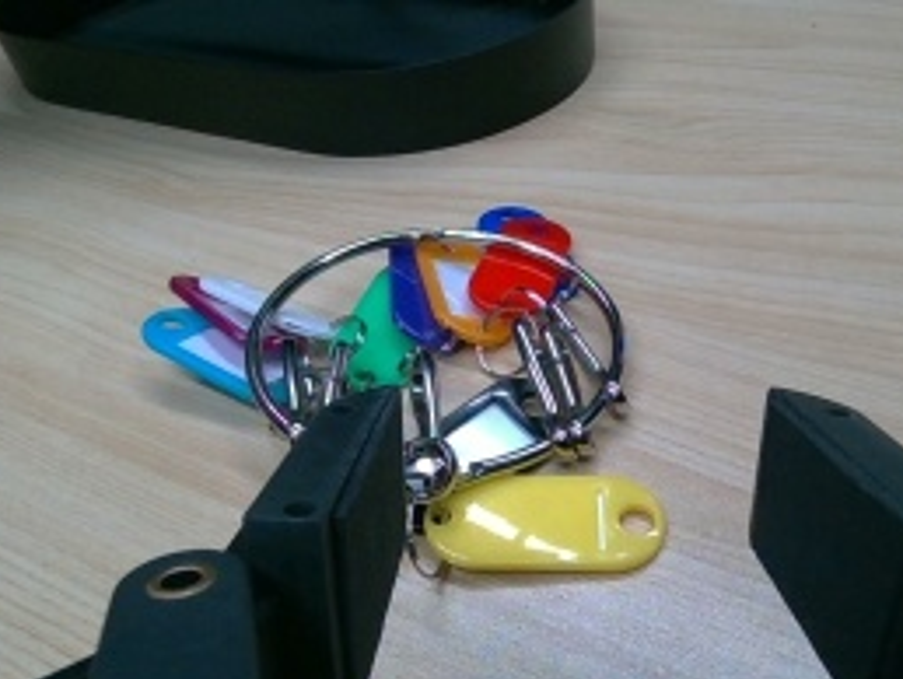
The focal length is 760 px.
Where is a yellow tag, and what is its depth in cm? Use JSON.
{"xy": [519, 523], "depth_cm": 15.1}
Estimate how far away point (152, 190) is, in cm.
27.1
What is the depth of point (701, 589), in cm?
14.3
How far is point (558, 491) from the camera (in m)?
0.155
